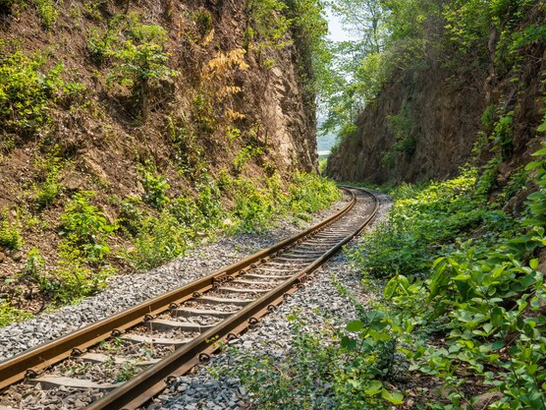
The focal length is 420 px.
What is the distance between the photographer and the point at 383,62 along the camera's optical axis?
1226 inches

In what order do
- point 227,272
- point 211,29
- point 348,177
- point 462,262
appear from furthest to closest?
point 348,177
point 211,29
point 227,272
point 462,262

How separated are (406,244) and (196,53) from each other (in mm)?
9861

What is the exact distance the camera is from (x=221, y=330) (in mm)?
4768

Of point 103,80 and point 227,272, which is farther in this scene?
point 103,80

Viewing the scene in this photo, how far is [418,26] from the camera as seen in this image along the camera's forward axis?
79.4 ft

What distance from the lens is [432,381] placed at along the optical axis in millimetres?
3452

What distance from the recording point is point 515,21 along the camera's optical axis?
1047 cm

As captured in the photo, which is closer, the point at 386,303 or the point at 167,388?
the point at 167,388

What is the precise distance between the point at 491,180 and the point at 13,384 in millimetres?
8351

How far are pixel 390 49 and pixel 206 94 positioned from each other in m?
19.3

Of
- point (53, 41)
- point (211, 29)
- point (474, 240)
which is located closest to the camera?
point (474, 240)

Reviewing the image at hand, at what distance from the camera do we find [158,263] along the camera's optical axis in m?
8.21

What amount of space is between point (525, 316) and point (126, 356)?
3.85m

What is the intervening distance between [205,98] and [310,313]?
396 inches

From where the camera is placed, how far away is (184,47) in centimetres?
1336

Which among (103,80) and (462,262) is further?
(103,80)

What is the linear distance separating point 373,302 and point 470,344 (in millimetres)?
1954

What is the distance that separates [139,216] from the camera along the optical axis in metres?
9.11

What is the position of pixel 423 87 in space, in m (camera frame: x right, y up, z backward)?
(9.74, 7.55, -27.16)

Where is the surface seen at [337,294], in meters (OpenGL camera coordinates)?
(0.93, -1.30, -6.09)

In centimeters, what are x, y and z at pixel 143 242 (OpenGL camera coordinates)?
(-259, -75, -836)

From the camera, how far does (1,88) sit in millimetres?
7575
